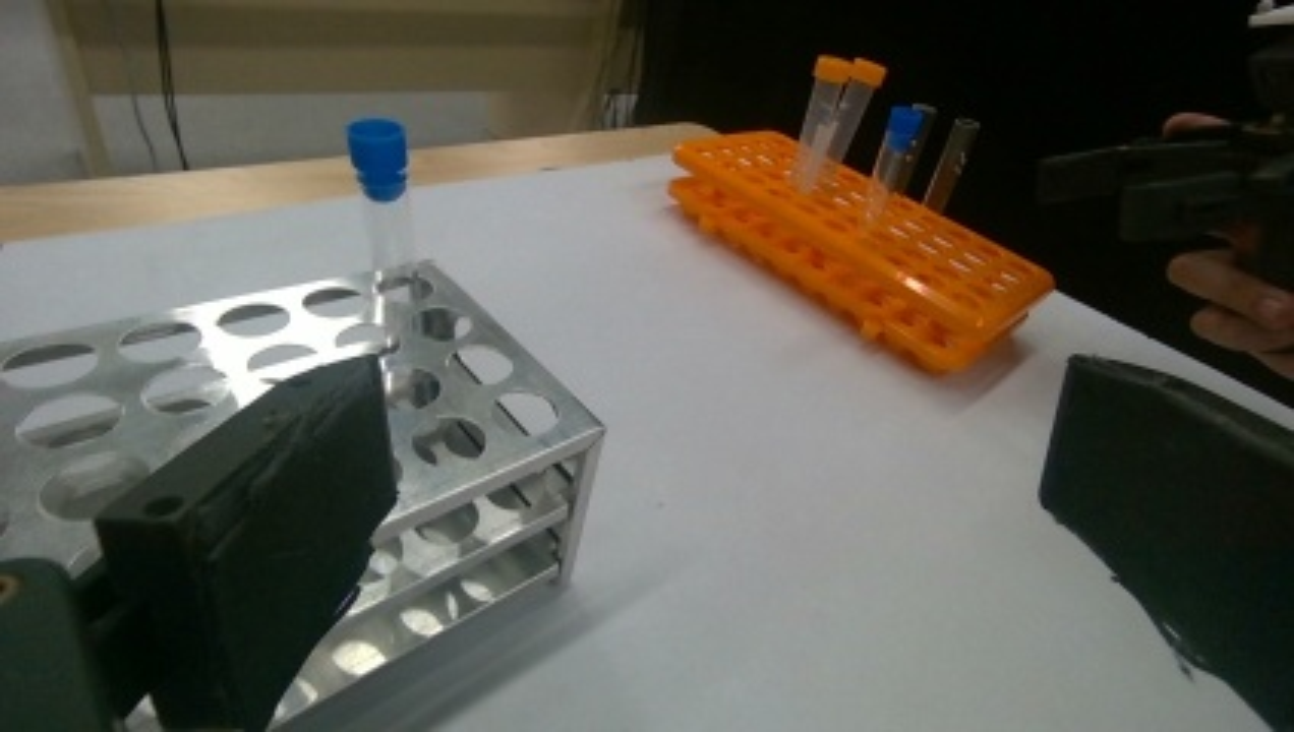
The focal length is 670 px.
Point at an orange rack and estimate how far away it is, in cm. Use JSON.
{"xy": [932, 291], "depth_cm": 36.9}
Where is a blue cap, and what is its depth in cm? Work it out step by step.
Pixel: (373, 135)
Edges: (378, 120), (378, 199)
Span in pixels = 199 - 120 = 79 px
Physical span: about 2.2 cm
Distance = focal length * physical span / span in pixels = 670 * 2.2 / 79 = 18.7 cm
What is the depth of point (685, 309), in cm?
38.9
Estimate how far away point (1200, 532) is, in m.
0.07
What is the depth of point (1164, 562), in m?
0.07
